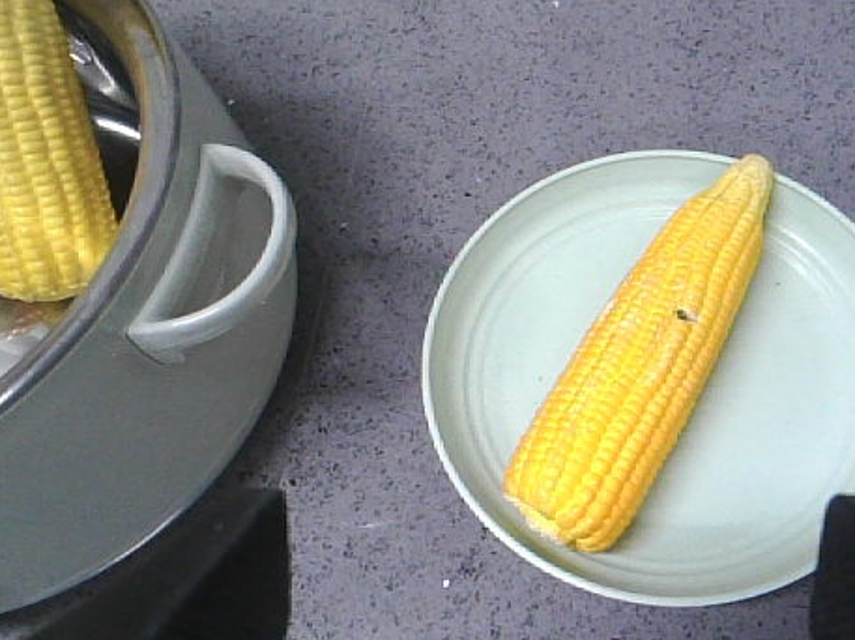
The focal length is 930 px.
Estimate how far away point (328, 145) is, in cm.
45.7
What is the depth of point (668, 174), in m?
0.41
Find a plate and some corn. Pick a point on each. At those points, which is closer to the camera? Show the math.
Plate: pixel (809, 412), depth: about 36.9 cm
Corn: pixel (588, 459), depth: about 32.4 cm
Depths: 32.4 < 36.9
Answer: corn
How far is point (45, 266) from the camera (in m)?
0.33
